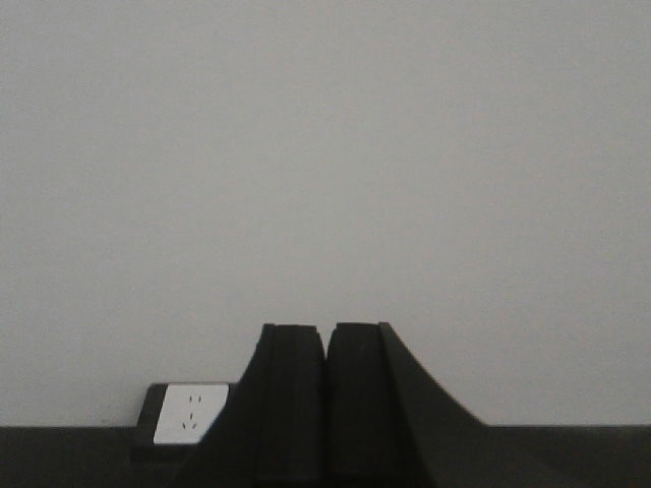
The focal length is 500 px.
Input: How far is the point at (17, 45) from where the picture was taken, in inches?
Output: 26.7 in
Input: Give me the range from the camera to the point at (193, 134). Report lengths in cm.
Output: 72.2 cm
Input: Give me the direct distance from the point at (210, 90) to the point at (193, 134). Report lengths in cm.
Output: 6.7 cm
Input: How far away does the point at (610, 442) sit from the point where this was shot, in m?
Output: 0.708 m
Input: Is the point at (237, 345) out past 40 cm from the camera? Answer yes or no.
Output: yes
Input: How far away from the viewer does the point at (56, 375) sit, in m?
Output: 0.746 m
